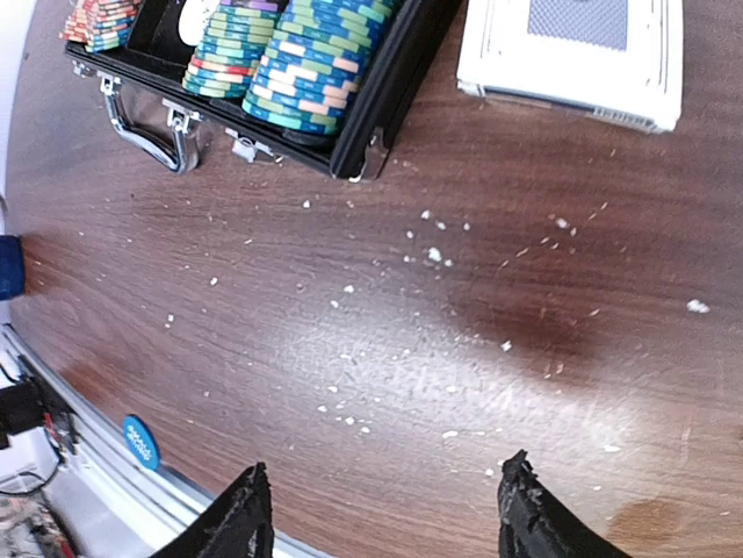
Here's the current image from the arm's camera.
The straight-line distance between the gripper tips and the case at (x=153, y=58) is 244 mm.
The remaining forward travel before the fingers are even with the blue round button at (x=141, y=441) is 121 mm.
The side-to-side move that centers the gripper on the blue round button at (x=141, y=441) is 193 mm to the left.
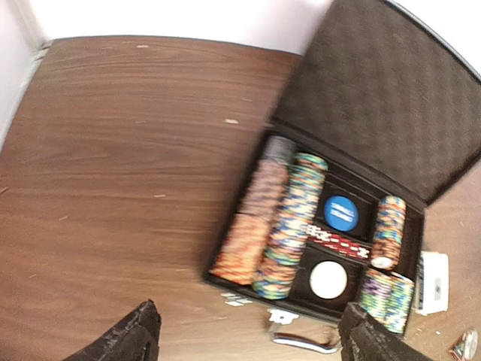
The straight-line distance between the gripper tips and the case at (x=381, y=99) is 282 mm.
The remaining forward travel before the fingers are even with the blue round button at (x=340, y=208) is 228 mm.
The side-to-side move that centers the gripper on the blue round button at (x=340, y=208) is 124 mm to the right.
